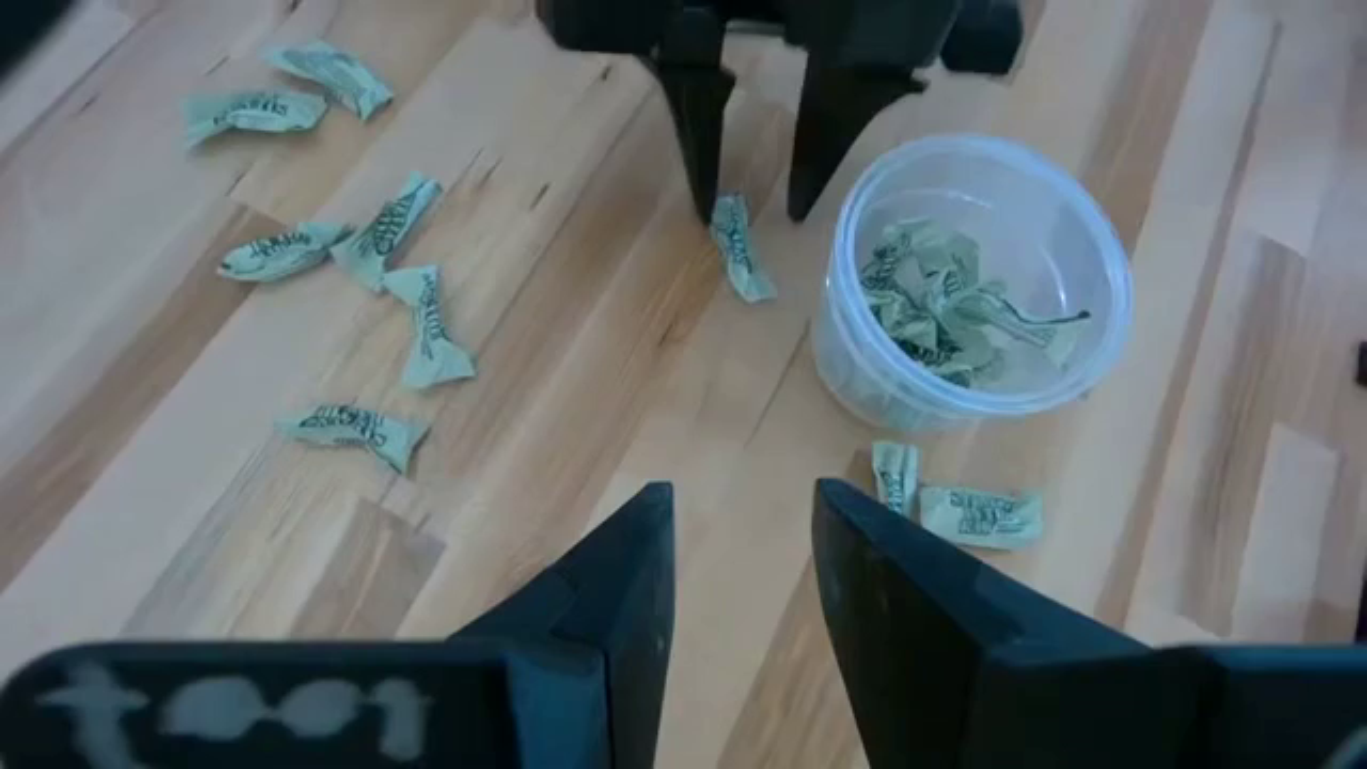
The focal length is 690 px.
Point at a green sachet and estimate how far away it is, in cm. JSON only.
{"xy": [438, 362], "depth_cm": 28.5}
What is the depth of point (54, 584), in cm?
25.4
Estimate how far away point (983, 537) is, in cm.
29.0
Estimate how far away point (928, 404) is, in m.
0.237
